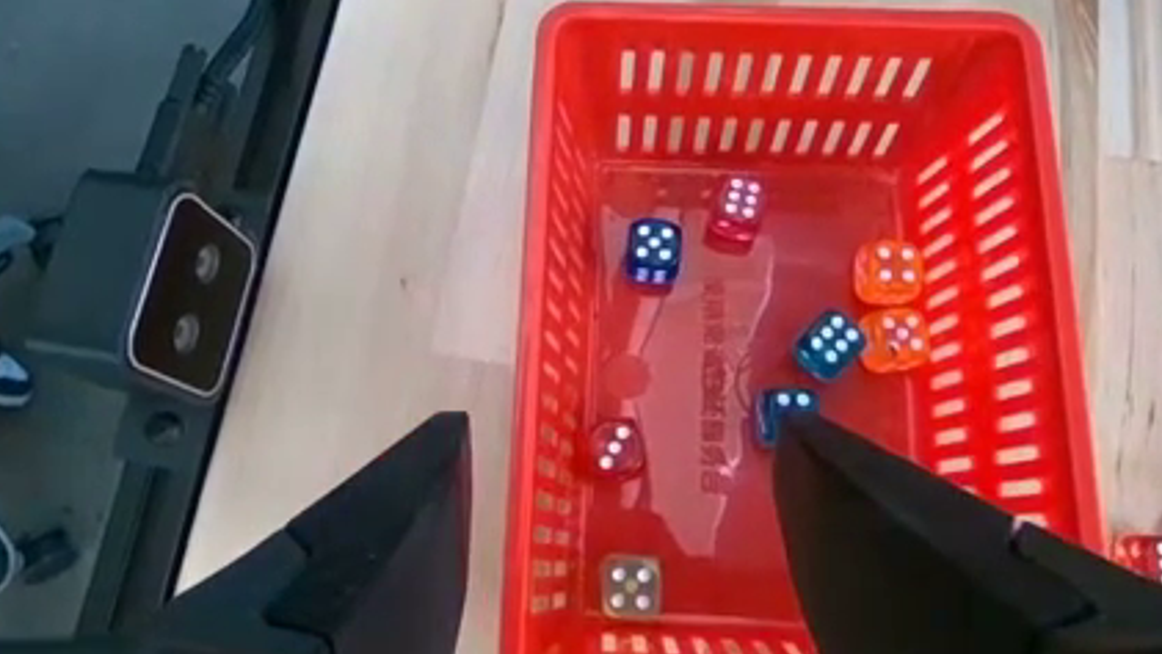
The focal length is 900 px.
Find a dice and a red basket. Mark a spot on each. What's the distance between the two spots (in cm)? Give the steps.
Dice: at (829, 343), depth: about 22.6 cm
Red basket: at (873, 106), depth: about 22.9 cm
Offset in the image plane: about 6.2 cm
Depth offset = 22.9 - 22.6 = 0.3 cm
Total distance = sqrt(offset in the image plane^2 + depth offset^2) = sqrt(6.2^2 + 0.3^2) = 6.2 cm
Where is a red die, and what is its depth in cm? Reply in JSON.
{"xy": [1160, 556], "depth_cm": 21.0}
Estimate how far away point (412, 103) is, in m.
0.268
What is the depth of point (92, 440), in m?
1.054
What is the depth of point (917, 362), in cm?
22.7
